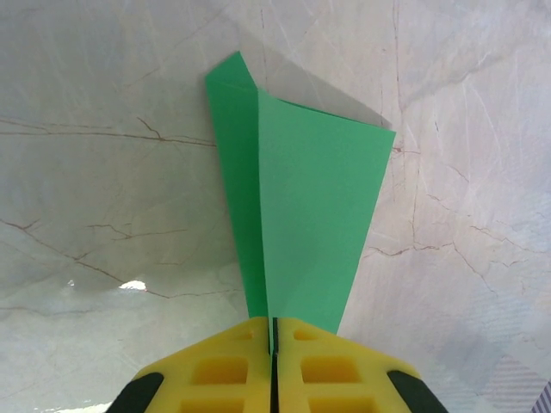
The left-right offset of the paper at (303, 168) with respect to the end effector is 1 centimeter right.
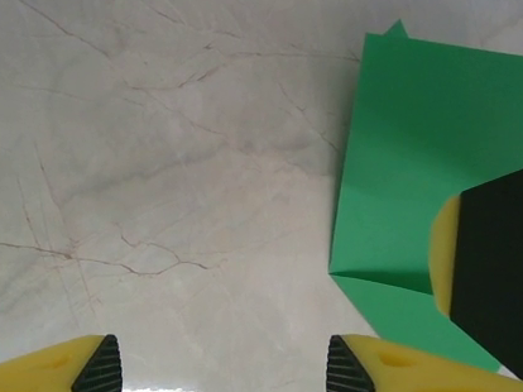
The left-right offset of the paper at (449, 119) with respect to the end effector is 10 centimeters right.
